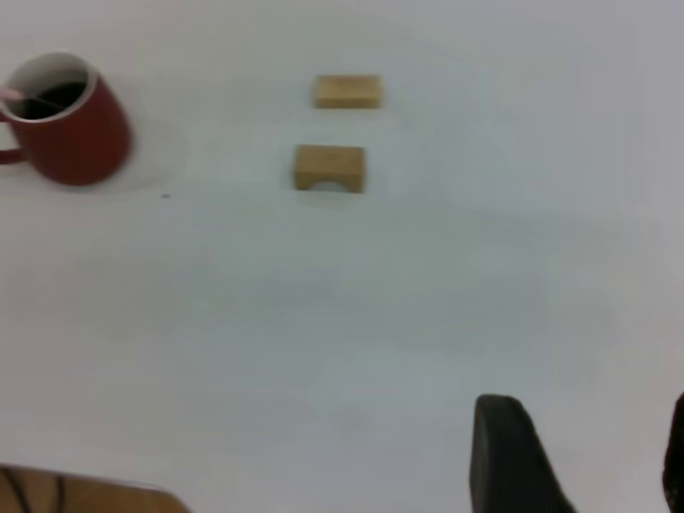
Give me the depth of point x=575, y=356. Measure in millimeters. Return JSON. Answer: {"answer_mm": 493}
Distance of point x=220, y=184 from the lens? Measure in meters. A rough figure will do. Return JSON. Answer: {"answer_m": 0.58}
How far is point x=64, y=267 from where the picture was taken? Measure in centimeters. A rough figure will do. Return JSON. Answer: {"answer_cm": 55}
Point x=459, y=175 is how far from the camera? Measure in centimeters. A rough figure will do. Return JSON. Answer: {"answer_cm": 58}
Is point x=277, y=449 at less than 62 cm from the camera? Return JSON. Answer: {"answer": true}
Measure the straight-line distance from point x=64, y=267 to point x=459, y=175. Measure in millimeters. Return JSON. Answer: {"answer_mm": 346}
